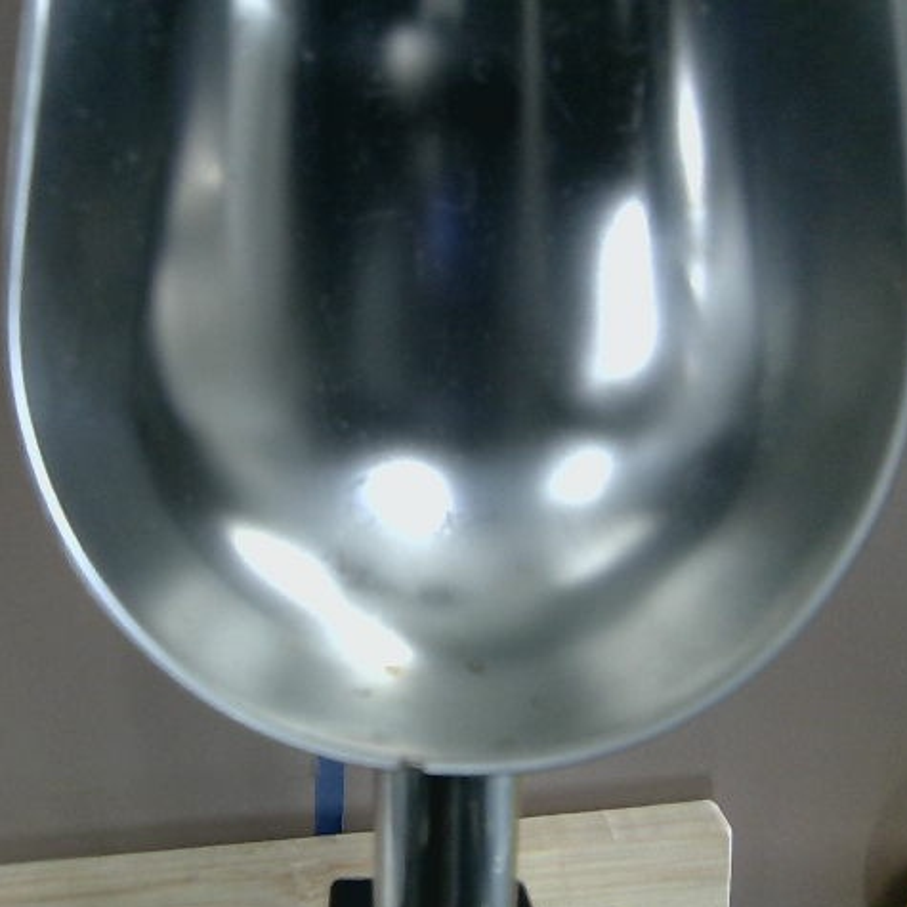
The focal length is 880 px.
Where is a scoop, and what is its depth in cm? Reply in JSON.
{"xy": [463, 338], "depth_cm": 14.3}
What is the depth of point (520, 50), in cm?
14.1
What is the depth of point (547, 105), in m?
0.14
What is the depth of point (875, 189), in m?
0.13
